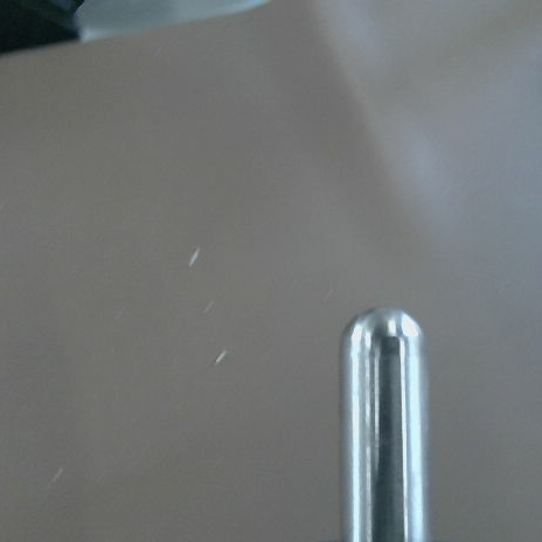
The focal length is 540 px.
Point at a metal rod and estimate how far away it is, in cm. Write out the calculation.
Pixel: (384, 382)
Edge pixels: (341, 434), (425, 434)
Size in pixels = 425 - 341 = 84 px
Actual size: about 2.0 cm
Distance from the camera = focal length * actual size / size in pixels = 540 * 2.0 / 84 = 12.9 cm
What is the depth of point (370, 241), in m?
0.360
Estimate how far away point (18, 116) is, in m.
0.363
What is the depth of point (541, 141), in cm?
39.9
